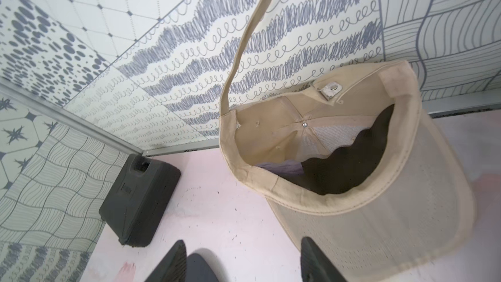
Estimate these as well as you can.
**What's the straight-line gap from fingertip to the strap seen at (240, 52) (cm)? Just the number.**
23.0

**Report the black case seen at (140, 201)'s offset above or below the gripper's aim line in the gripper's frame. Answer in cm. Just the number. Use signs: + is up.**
-23.4

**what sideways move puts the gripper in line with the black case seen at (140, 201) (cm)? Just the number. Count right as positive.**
-23.7

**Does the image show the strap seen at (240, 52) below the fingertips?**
no

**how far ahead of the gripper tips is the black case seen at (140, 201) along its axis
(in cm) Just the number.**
27.9

